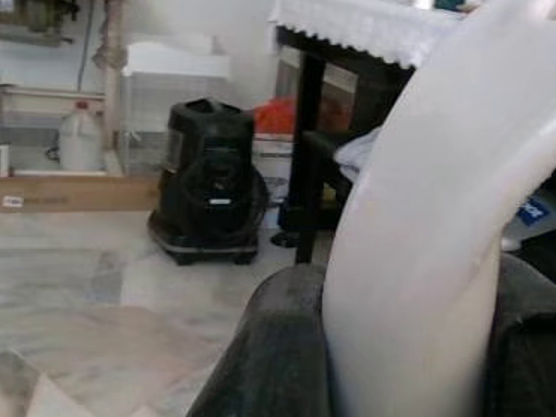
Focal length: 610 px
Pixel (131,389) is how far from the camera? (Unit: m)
1.109

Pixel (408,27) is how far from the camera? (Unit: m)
1.080

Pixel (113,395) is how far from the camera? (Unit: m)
1.087

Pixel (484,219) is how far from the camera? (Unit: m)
0.060

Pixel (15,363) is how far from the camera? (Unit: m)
1.133

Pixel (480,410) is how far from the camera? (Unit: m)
0.070

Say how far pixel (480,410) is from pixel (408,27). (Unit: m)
1.087

